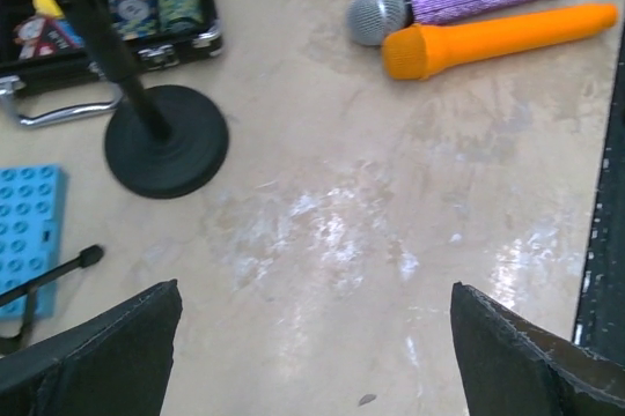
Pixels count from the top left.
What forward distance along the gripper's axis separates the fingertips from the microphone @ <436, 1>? 373 millimeters
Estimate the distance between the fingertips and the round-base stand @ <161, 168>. 319 millimeters
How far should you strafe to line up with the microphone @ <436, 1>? right: 98 millimeters
